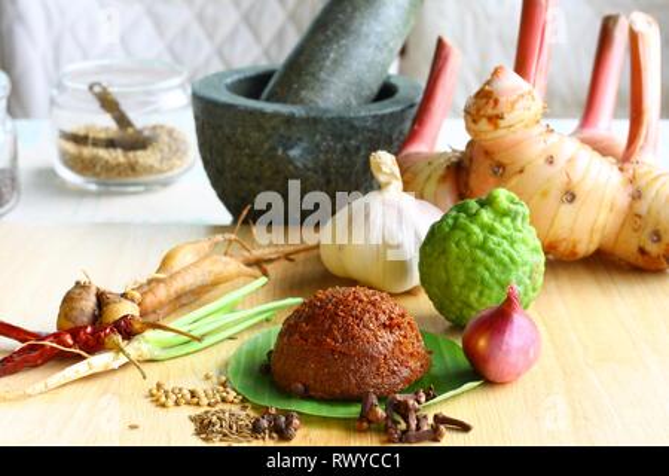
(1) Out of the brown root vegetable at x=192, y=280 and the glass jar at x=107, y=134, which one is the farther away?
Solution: glass jar
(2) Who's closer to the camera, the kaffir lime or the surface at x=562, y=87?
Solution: kaffir lime
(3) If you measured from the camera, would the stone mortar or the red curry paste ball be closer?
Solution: red curry paste ball
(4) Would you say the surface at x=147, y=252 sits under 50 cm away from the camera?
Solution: No.
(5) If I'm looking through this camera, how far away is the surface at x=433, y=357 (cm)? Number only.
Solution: 88.3
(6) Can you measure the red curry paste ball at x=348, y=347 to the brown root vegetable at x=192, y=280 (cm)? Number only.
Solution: 13.1
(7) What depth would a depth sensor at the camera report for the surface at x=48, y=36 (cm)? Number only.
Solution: 153.3
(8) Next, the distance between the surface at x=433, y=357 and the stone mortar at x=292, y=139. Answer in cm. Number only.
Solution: 19.4
